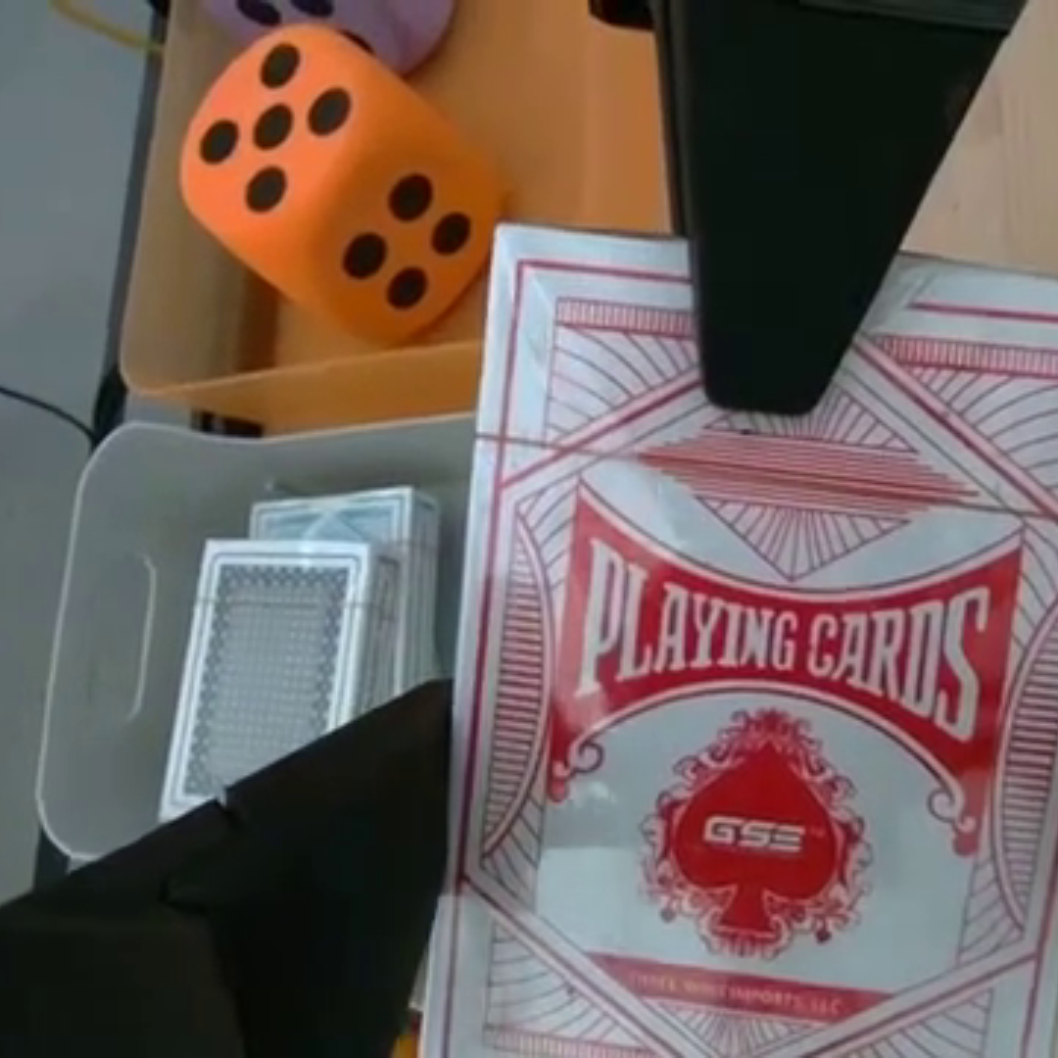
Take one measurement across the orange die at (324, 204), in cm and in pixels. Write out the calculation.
Real size ≈ 8.1 cm
Edge pixels: (264, 278), (417, 92)
Size in pixels = √((417 - 264)² + (278 - 92)²) = 241 px
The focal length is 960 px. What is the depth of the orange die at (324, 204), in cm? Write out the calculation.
Depth = focal length × real size / size in pixels = 960 × 8.1 / 241 = 32.3 cm
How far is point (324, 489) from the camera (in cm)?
34.3
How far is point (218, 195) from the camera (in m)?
0.320
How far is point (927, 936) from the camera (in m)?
0.095
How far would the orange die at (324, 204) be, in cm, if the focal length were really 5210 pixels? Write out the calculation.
Depth = focal length × real size / size in pixels = 5210 × 8.1 / 241 = 175.1 cm
